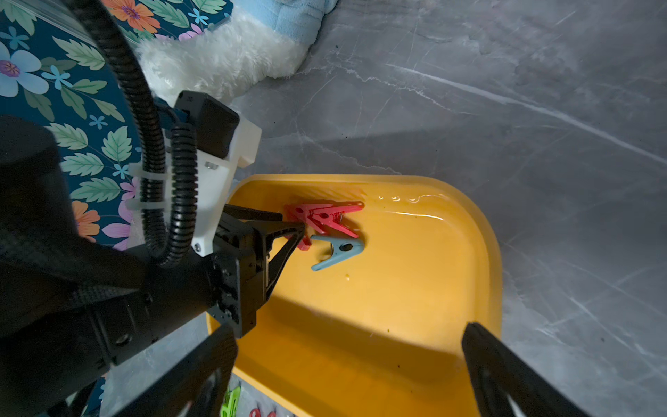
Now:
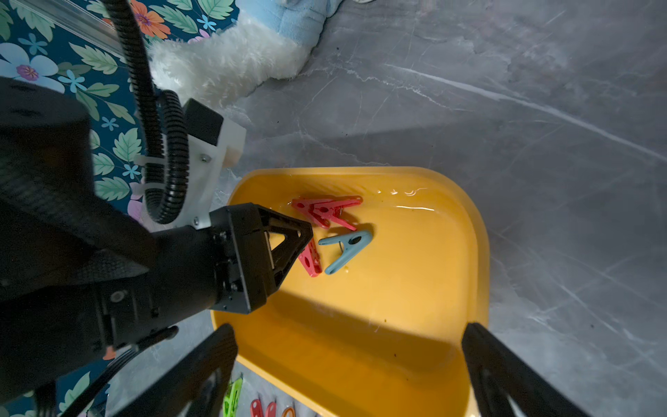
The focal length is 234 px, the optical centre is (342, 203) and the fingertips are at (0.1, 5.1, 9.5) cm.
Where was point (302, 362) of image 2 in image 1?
[300, 373]
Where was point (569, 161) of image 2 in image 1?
[579, 169]
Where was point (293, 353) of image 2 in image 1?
[291, 364]
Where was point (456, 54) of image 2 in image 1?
[461, 55]
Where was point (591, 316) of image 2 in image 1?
[601, 329]
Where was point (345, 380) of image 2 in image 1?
[348, 394]
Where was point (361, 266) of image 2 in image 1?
[361, 272]
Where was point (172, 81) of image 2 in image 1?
[162, 82]
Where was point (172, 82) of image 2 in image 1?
[163, 83]
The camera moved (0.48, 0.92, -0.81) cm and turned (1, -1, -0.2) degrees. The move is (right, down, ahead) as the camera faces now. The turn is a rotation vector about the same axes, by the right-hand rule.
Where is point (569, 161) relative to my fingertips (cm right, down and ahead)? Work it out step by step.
Same point in image 1: (579, 169)
Lens distortion: small
Corrected for the turn = (579, 169) rotated by (-1, 1, 0.2) degrees = (587, 173)
Disparity in x = 587 - 569 = 18 px
Pixels from centre = 587 - 342 = 245 px
Depth = (focal length * move right - pixels from centre * move ahead) / disparity = (234 * 0.48 - 245 * (-0.81)) / 18 = (112.32 - (-198.45)) / 18 = 310.77 / 18 = 17.3 cm
Right of the camera ≈ 16.8 cm
Down from the camera ≈ -2.8 cm
Offset = (right, down, depth) - fingertips = (16.8, -2.8, 17.3) - (0.1, 5.1, 9.5) = (16.7, -7.9, 7.8) cm
Between the fingers? no
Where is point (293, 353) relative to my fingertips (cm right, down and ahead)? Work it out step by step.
Same point in image 1: (291, 364)
Lens distortion: small
Corrected for the turn = (291, 364) rotated by (-1, 1, 0.2) degrees = (294, 369)
Disparity in y = 369 - 353 = 16 px
Pixels from centre = 369 - 203 = 166 px
Depth = (focal length * move down - pixels from centre * move ahead) / disparity = (234 * 0.92 - 166 * (-0.81)) / 16 = (215.28 - (-134.46)) / 16 = 349.74 / 16 = 21.9 cm
Right of the camera ≈ -4.6 cm
Down from the camera ≈ 13.2 cm
Offset = (right, down, depth) - fingertips = (-4.6, 13.2, 21.9) - (0.1, 5.1, 9.5) = (-4.7, 8.1, 12.4) cm
Between the fingers? no
